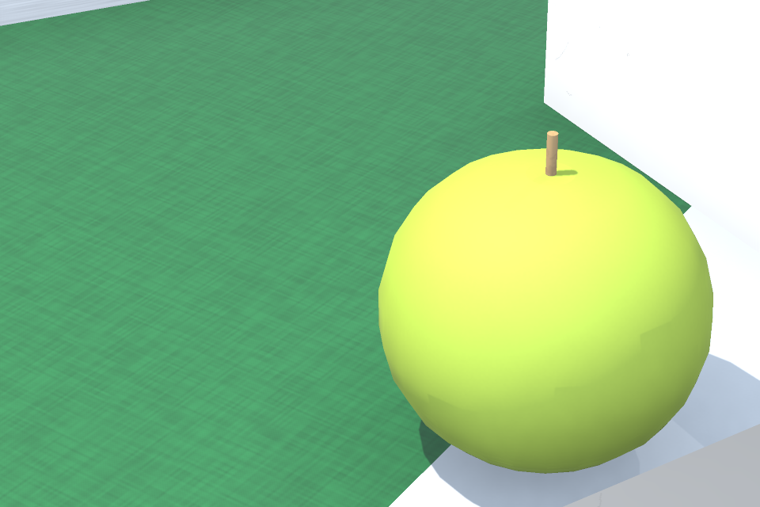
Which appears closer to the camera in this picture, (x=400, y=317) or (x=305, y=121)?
(x=400, y=317)

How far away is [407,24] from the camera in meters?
0.680

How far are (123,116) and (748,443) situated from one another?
10.99 inches

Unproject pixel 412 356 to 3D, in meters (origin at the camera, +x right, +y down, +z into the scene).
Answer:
(0.007, 0.023, 0.431)

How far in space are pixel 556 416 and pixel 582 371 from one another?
12mm

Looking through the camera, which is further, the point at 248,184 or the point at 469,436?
the point at 248,184

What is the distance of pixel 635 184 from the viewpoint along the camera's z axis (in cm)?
43.6

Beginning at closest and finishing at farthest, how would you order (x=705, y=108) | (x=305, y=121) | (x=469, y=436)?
(x=469, y=436) < (x=705, y=108) < (x=305, y=121)

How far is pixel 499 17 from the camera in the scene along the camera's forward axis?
0.686m

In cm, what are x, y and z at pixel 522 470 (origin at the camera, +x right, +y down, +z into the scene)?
(3.3, 5.0, 44.2)

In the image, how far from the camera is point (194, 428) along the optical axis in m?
0.472

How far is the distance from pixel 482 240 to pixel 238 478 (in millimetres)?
87

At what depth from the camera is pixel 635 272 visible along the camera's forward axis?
417 mm

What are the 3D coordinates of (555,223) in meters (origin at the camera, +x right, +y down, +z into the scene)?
(0.038, -0.006, 0.419)

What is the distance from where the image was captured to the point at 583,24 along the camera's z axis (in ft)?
1.945

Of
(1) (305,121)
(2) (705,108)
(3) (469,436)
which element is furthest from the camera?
(1) (305,121)

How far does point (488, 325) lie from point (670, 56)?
17.0 cm

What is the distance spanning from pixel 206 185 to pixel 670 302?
7.81 inches

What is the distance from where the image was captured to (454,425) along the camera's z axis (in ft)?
1.417

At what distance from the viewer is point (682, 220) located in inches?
17.24

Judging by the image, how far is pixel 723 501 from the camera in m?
0.390

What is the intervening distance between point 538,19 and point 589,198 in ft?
0.880
